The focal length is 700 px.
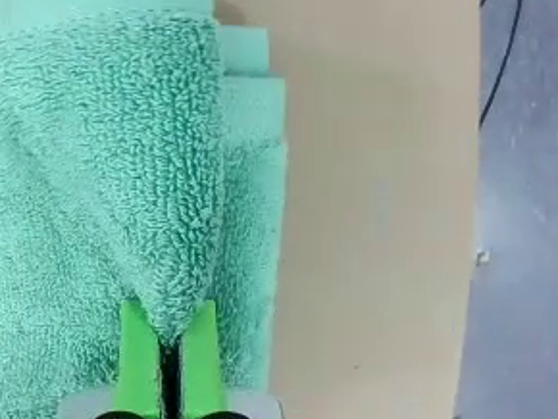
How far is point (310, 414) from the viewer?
254mm

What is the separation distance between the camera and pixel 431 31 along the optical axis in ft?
0.738

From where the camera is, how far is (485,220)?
119.9 centimetres

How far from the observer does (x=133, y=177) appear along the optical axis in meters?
0.145

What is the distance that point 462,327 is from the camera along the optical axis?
252 millimetres

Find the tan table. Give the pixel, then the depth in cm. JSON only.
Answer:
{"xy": [378, 70], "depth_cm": 22.6}

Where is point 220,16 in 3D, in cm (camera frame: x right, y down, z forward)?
(-1.8, -6.2, 21.7)

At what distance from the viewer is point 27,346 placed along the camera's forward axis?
17.2 centimetres

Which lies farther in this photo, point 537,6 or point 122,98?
point 537,6

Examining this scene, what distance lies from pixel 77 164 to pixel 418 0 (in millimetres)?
130

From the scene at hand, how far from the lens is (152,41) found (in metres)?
0.145

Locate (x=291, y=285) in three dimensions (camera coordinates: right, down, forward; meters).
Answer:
(0.005, 0.026, 0.241)

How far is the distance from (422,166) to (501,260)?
105.2cm

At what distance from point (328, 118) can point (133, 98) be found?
96 millimetres

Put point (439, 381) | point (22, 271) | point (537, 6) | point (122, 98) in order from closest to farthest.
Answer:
point (122, 98), point (22, 271), point (439, 381), point (537, 6)

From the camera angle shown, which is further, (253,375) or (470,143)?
(470,143)

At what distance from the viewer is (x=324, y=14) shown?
22.0 cm

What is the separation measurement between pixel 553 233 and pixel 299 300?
1094 millimetres
